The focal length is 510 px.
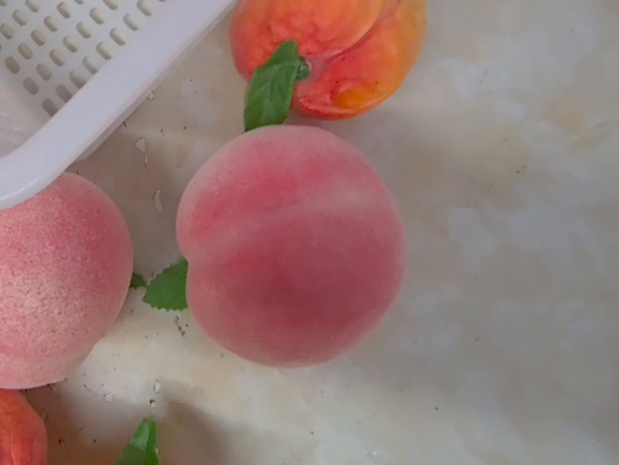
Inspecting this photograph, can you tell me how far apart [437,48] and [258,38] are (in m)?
0.099

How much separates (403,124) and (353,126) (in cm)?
2.1

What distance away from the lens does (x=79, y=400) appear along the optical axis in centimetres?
22.0

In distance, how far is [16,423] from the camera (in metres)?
0.176

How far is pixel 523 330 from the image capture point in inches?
10.13

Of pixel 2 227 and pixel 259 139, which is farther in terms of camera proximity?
pixel 259 139

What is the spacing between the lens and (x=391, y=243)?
18.7cm

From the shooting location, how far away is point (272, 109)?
0.217m

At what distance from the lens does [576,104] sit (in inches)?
10.84

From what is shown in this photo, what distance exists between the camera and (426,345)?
25.0 cm

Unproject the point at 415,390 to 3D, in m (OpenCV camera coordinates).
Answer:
(0.039, 0.061, 0.246)

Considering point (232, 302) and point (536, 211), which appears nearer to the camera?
point (232, 302)

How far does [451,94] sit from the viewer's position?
0.268 meters

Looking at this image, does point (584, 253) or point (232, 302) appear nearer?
point (232, 302)

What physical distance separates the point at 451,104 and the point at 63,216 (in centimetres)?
18.2

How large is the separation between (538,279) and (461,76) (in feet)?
0.288

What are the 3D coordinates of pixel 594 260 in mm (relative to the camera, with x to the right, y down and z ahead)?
(108, 10, 266)

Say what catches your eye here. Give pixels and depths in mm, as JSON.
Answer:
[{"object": "marble bench", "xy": [597, 180], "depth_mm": 271}]
